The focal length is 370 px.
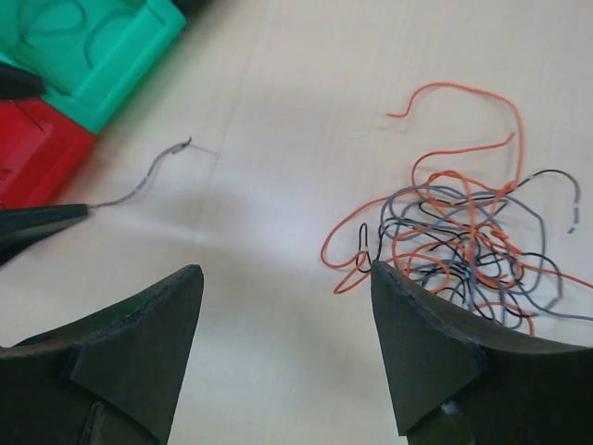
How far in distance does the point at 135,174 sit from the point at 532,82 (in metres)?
0.316

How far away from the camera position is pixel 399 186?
10.60 inches

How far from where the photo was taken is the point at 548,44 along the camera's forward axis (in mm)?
267

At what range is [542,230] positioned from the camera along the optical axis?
0.817ft

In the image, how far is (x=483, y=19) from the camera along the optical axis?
27.7 centimetres

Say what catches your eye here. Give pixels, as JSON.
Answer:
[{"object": "cables", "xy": [473, 243]}]

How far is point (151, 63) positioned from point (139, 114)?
0.044 m

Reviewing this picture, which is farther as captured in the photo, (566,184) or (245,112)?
(245,112)

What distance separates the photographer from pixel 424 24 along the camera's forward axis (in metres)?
0.284

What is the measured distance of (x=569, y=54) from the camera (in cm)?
26.4

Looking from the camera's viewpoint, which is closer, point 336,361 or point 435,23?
point 336,361

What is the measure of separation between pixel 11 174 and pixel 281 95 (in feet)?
0.706

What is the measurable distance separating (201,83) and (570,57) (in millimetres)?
283

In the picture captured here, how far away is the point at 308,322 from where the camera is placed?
0.871ft

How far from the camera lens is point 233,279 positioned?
27.9 cm

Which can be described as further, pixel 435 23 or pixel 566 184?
pixel 435 23

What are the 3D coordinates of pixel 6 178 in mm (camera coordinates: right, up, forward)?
(-221, 35, 275)

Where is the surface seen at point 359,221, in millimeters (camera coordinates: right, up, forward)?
(45, 3, 270)
